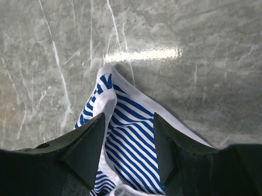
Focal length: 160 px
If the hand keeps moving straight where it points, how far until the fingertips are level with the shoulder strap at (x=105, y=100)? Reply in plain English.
Measured along the approach axis, the fingertips are short of the shoulder strap at (x=105, y=100) by 2.2cm.
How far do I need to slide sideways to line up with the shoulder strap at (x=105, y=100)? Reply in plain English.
The sideways correction needed to align the end effector with the shoulder strap at (x=105, y=100) is 2.5cm left.
